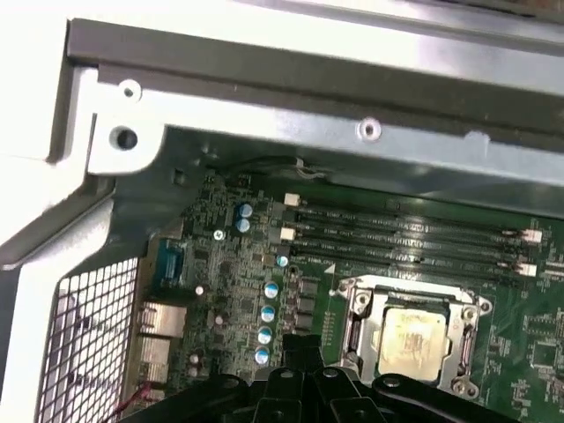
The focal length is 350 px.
| the green board located at (221, 265) to the case wall located at (352, 79) dist (cm) | 16.8 |
| the green board located at (221, 265) depth (cm) | 21.9 |
| the point at (393, 217) farther than the case wall located at (352, 79) by (cm) | 14.9 |
